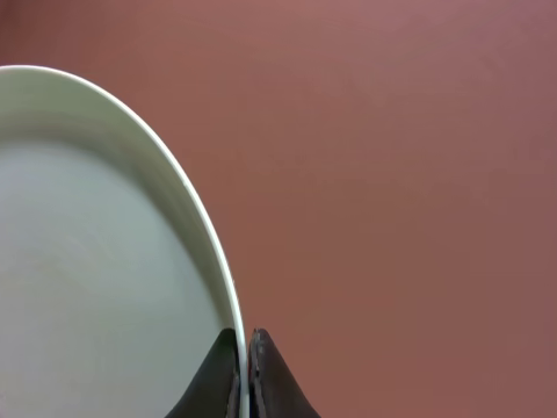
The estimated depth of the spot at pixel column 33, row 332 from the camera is 5 in.
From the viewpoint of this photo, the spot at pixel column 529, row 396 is 14 in away.
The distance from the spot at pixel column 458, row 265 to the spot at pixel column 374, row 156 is 5 in.
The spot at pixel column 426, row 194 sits 15 in from the camera.
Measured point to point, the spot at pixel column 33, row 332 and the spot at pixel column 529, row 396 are 17 in apart.
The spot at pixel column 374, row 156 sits 16 in from the camera.
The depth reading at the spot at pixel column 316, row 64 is 16 in.
